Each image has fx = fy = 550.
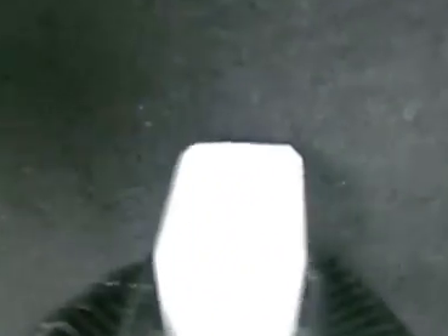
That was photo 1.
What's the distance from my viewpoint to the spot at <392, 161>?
10.4 cm

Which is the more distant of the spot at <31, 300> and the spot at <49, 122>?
The spot at <31, 300>

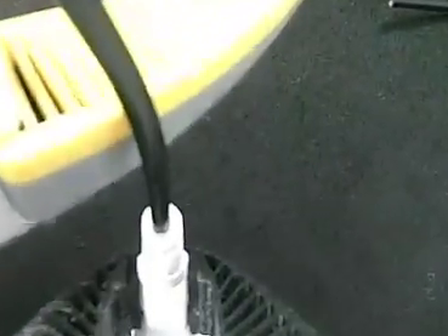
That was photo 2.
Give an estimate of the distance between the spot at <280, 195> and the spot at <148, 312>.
12.6 cm

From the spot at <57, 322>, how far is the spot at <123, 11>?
5.7 cm

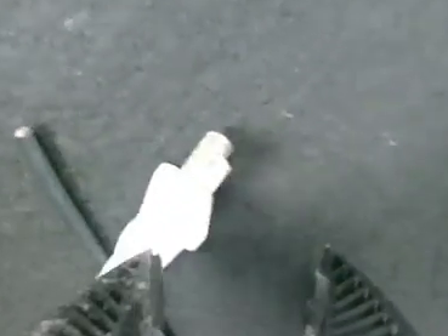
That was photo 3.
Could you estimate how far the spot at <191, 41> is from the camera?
12.2 cm

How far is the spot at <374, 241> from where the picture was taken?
13.8 cm

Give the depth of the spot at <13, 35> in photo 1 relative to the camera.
9.7 cm

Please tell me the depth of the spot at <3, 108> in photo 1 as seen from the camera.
10.5 cm

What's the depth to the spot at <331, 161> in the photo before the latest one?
24.5 cm

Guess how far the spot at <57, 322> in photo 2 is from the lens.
10.0 cm

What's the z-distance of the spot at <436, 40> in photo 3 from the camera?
12.2 cm

